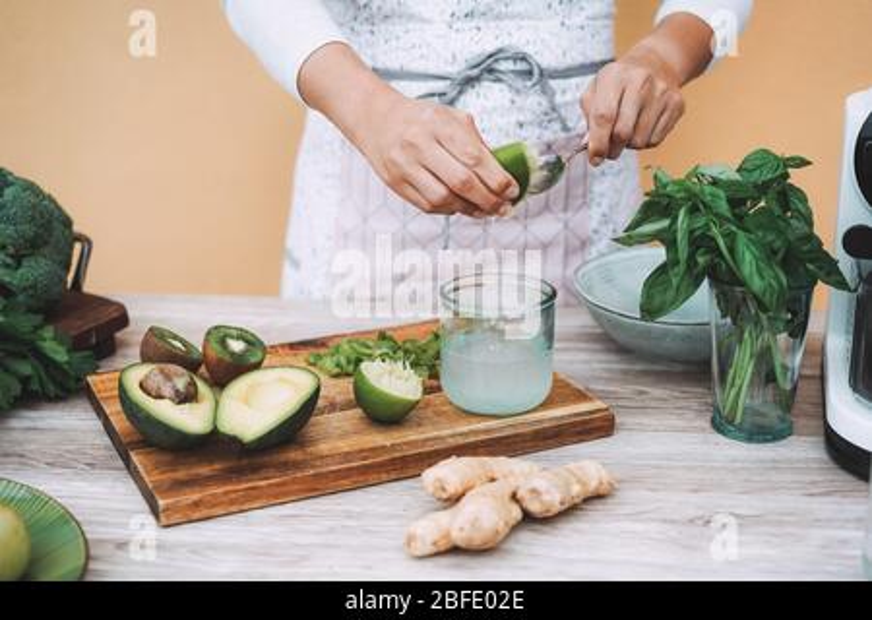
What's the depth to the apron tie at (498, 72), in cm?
185.6 cm.

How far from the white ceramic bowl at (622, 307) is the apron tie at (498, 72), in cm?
33.9 cm.

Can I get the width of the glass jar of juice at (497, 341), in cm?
9.4 cm.

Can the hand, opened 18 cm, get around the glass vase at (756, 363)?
Yes.

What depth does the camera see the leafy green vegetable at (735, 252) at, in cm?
138.0 cm.

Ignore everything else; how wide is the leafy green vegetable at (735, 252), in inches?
7.2 in.

